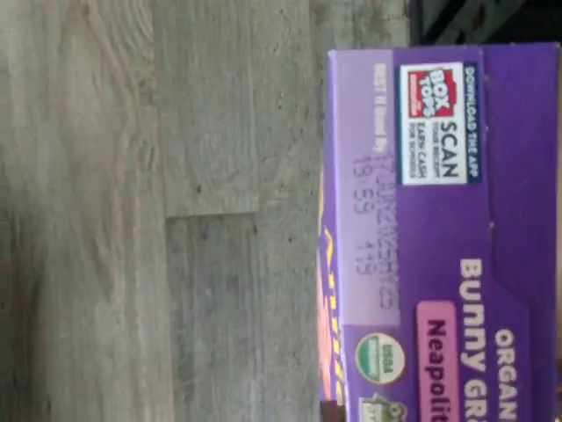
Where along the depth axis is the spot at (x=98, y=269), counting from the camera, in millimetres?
The depth is 471 mm.
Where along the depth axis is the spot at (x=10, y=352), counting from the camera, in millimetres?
The depth is 469 mm.
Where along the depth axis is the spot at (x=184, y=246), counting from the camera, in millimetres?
The depth is 472 mm.
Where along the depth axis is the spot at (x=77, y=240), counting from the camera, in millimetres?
The depth is 472 mm.
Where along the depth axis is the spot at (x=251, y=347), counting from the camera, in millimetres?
The depth is 470 mm.
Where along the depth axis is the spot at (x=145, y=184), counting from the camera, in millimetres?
The depth is 474 mm.
